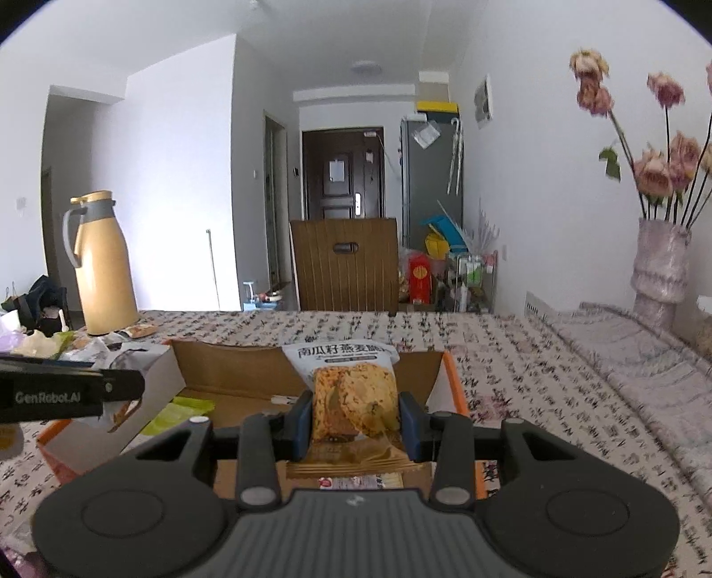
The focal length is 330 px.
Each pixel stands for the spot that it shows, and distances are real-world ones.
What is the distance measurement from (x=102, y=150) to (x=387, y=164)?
3652 millimetres

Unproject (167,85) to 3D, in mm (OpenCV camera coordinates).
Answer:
(-1774, -2197, 2098)

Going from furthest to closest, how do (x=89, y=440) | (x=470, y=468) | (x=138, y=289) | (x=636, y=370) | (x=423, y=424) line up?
(x=138, y=289) → (x=636, y=370) → (x=89, y=440) → (x=423, y=424) → (x=470, y=468)

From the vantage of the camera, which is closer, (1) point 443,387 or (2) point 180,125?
(1) point 443,387

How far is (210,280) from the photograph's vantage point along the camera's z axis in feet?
8.952

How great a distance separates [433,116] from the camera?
2.585m

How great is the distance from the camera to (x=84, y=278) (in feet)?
1.685

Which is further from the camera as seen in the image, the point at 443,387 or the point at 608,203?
the point at 608,203

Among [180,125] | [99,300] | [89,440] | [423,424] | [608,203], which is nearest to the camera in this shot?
[423,424]

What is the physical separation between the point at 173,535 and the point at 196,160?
3.046 metres

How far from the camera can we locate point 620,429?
26.3 cm

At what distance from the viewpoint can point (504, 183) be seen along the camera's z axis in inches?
64.11

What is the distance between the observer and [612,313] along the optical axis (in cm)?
54.1

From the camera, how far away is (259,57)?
98.29 inches

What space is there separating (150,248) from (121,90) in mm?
1791

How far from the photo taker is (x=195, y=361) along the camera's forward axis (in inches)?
14.21

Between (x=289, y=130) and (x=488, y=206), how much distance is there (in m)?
3.009

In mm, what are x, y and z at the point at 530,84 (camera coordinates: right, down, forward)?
(781, -1070, 1056)

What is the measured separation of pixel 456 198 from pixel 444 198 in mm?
111

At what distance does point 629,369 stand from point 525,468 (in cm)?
46.3

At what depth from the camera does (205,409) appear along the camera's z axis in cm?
30.8

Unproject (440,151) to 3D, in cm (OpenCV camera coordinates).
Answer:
(73.4, -151.0, 261.4)

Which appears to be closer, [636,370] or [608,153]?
[636,370]
